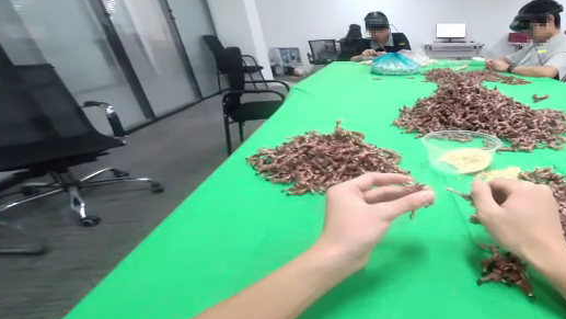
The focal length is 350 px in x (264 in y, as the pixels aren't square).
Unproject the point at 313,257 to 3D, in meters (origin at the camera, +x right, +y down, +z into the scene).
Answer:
(0.025, 0.108, 0.298)

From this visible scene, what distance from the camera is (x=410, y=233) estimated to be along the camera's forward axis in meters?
0.406

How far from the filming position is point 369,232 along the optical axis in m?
0.301

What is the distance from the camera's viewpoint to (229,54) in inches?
99.13

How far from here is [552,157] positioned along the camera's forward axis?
1.726 ft

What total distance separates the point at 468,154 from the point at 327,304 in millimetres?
418

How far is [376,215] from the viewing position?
0.312m

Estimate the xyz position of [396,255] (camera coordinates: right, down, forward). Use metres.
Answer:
(0.121, 0.142, 0.368)

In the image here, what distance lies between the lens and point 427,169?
22.51 inches

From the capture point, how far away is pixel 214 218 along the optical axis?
529mm

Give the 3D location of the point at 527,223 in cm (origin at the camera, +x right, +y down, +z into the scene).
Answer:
(21.2, 7.8, 25.9)

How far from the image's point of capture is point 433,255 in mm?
352

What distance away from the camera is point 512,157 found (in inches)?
22.11

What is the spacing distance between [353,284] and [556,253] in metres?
0.197
